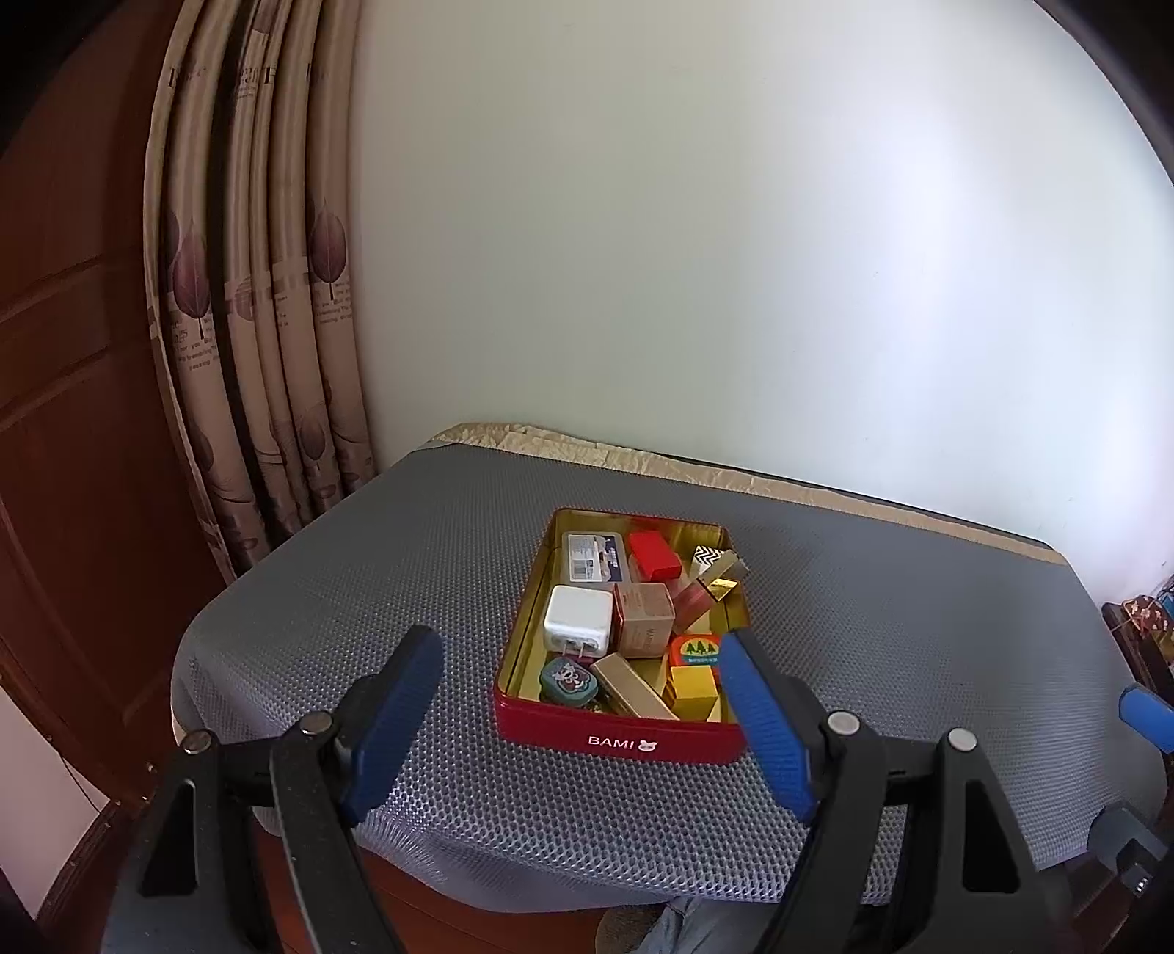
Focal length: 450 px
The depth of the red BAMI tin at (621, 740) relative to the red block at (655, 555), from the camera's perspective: closer.
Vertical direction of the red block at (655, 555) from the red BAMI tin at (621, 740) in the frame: up
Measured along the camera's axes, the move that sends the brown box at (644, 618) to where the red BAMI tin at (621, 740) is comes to 1 in to the left, 3 in down and 3 in back.
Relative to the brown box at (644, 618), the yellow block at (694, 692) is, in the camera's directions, 1 in to the right, 2 in down and 2 in back.
